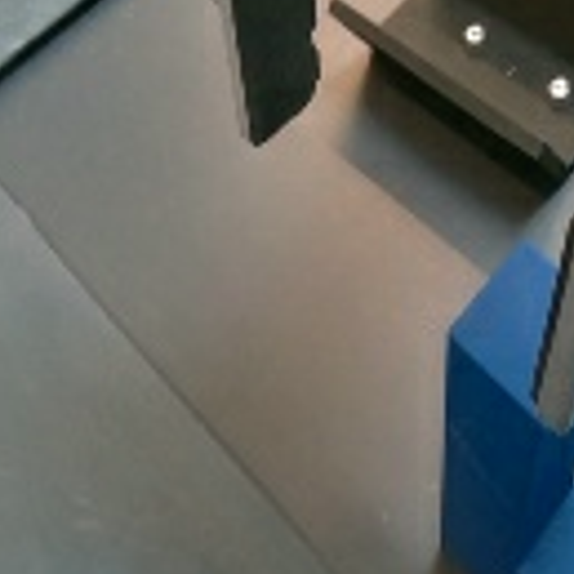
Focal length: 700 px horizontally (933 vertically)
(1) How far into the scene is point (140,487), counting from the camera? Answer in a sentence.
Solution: The estimated depth of point (140,487) from the camera is 22.7 cm.
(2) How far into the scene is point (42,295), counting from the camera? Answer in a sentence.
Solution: The estimated depth of point (42,295) from the camera is 29.2 cm.
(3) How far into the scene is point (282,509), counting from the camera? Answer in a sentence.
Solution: The estimated depth of point (282,509) from the camera is 25.9 cm.
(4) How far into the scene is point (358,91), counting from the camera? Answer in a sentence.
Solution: The estimated depth of point (358,91) from the camera is 36.1 cm.
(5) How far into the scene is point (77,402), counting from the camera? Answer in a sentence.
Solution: The estimated depth of point (77,402) from the camera is 24.8 cm.
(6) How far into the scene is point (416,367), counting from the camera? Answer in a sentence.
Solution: The estimated depth of point (416,367) from the camera is 27.8 cm.
